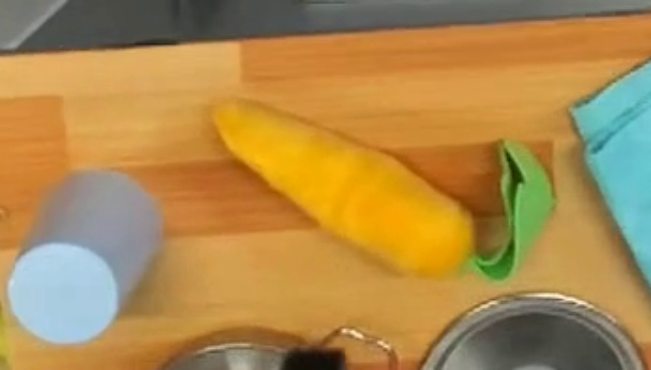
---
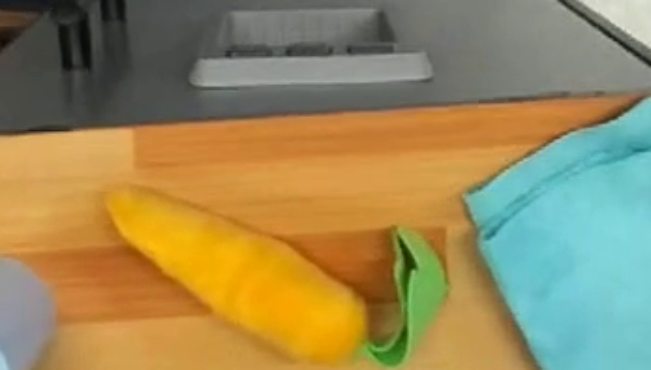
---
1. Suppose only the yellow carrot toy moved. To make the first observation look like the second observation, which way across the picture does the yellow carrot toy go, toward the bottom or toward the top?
toward the bottom
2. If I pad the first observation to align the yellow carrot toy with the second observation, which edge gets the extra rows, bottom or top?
top
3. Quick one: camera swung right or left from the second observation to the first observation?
left
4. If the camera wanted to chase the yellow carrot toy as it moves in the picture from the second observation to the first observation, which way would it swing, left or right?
right
